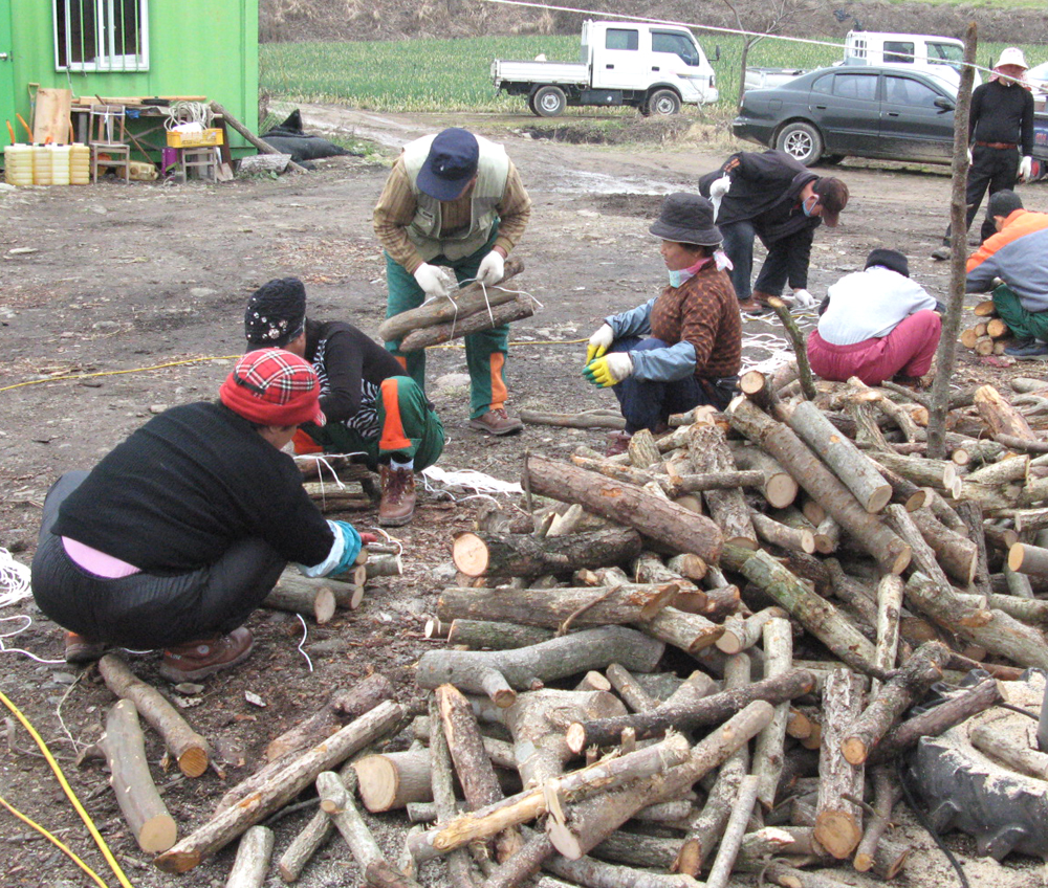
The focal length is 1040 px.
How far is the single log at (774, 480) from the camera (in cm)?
398.4
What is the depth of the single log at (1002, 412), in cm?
497.3
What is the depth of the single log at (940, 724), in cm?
300.2
